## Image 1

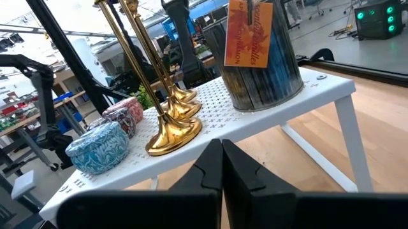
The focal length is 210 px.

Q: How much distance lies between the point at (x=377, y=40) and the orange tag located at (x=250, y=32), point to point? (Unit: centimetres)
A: 381.3 cm
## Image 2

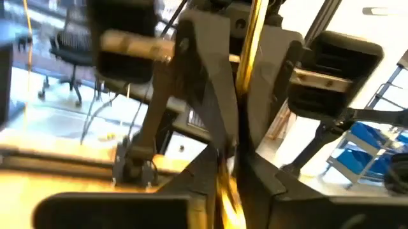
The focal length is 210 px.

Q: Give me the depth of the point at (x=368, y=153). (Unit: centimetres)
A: 320.6 cm
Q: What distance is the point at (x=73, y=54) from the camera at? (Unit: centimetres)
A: 242.7 cm
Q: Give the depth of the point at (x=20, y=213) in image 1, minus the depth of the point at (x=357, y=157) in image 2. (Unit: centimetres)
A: -209.4 cm
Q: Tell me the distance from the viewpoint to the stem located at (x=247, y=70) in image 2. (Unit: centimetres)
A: 11.6 cm
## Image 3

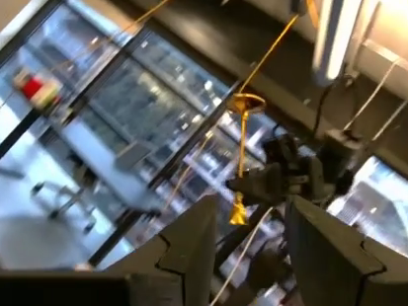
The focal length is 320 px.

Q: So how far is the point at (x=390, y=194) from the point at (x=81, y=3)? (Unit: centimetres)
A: 453.8 cm
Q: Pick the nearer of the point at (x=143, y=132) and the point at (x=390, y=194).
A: The point at (x=390, y=194)
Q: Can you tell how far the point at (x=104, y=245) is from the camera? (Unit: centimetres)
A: 234.5 cm
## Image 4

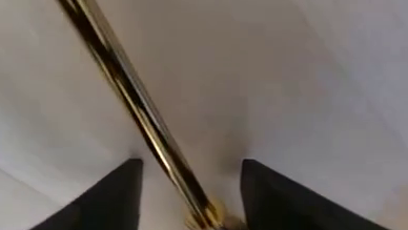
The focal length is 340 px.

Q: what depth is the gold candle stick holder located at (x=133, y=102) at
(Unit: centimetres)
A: 8.7 cm
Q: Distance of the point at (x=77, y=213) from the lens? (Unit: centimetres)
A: 6.6 cm
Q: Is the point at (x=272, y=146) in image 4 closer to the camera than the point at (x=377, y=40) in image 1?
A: Yes
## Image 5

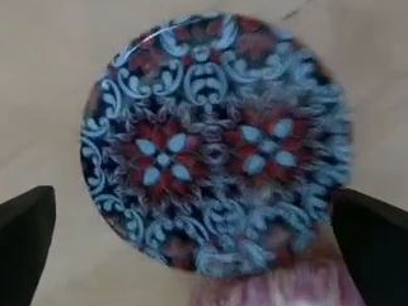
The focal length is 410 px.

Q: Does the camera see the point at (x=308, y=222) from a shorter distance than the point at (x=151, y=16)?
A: Yes
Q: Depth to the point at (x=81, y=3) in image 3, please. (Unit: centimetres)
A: 444.7 cm
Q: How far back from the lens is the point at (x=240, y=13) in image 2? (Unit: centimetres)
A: 14.3 cm
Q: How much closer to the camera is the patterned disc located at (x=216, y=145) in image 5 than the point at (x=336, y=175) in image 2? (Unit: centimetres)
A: 342.4 cm
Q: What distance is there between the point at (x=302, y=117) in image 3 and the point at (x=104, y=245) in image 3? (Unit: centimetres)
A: 227.7 cm
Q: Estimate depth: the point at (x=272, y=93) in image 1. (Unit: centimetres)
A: 18.9 cm
